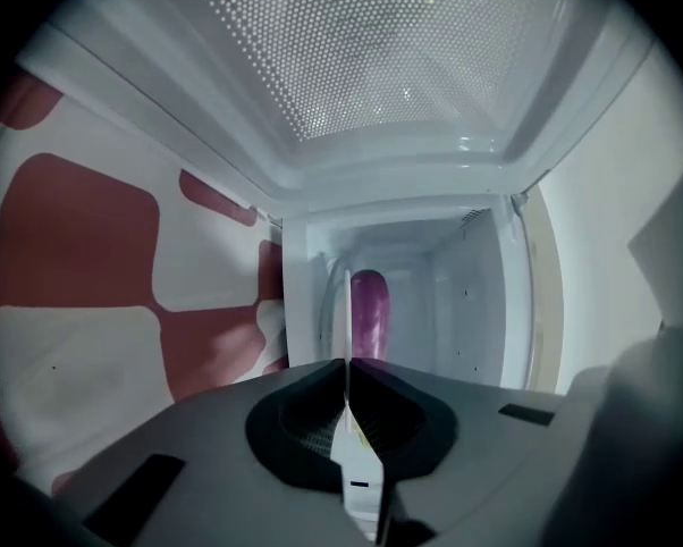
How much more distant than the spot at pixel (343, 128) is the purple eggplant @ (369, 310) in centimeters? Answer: 6.5 cm
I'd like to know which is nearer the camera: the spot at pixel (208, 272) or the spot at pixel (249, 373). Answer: the spot at pixel (208, 272)
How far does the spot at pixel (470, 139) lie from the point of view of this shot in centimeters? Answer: 6.9 cm
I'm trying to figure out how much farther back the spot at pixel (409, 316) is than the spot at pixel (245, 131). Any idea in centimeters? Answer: 30.0 cm
